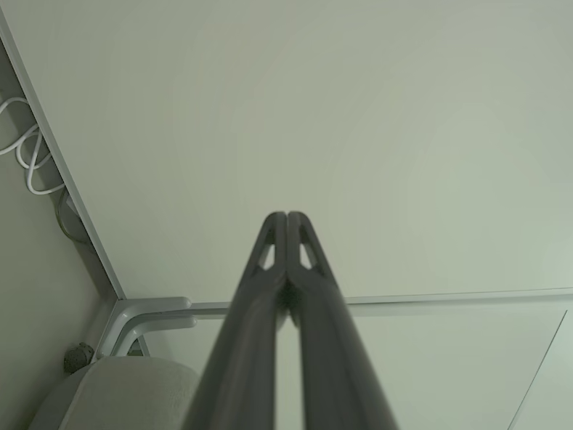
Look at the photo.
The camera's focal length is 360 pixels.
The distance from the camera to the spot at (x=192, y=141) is 25.4in.
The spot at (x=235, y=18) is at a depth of 20.6in.
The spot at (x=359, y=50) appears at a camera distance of 21.5in.
